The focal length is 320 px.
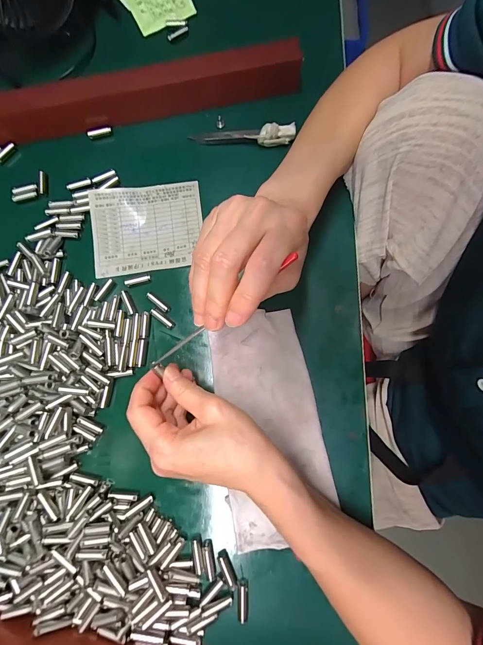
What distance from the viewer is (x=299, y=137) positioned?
26.6cm

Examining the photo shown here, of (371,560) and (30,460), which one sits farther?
(30,460)

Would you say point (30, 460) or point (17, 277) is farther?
point (17, 277)

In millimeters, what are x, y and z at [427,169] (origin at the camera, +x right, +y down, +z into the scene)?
(131, -108, 225)

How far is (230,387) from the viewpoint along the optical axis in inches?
11.17

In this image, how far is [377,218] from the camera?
278mm

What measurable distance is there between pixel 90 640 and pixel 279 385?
9.58 inches

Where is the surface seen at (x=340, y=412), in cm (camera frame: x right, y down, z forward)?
(8.7, 7.8, 27.7)

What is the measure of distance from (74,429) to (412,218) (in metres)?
0.333

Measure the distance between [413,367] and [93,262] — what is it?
371 mm

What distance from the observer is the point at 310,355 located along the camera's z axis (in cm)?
28.8

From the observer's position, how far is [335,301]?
0.294 meters

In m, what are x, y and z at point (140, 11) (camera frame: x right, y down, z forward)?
(-0.113, -0.348, 0.356)

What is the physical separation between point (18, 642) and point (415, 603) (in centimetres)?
28.4

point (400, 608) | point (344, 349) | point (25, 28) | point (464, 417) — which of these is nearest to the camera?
point (400, 608)

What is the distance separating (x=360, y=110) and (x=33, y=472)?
15.67 inches

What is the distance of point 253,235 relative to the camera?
0.176m

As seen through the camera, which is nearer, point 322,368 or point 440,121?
point 440,121

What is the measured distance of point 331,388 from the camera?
28.3cm

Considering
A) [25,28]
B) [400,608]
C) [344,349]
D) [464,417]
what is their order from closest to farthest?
[400,608], [464,417], [344,349], [25,28]

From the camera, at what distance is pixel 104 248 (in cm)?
31.3

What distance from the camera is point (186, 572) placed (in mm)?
255

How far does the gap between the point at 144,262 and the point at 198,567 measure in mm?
267
